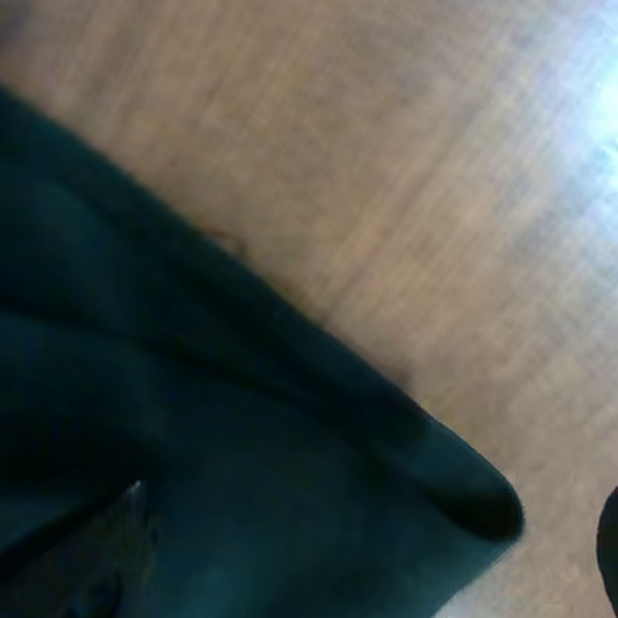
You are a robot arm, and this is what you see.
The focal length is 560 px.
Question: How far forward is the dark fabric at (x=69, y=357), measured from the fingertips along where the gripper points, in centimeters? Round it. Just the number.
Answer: 3

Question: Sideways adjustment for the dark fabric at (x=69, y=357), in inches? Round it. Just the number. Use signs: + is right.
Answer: -3

